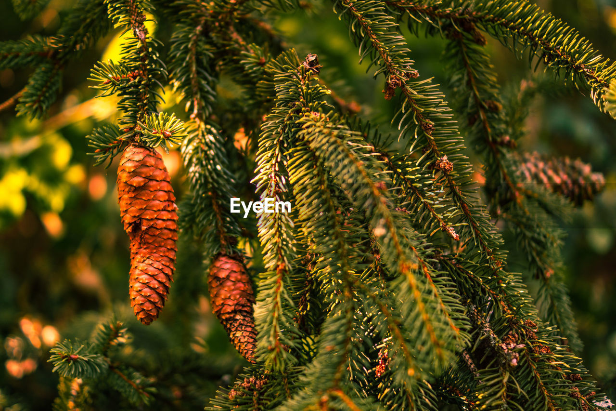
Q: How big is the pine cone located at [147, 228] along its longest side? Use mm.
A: 115
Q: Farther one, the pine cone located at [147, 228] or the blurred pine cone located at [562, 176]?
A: blurred pine cone
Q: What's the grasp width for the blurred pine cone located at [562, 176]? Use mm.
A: 39
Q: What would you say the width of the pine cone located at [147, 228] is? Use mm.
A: 35
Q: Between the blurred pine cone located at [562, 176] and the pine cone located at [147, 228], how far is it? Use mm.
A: 410
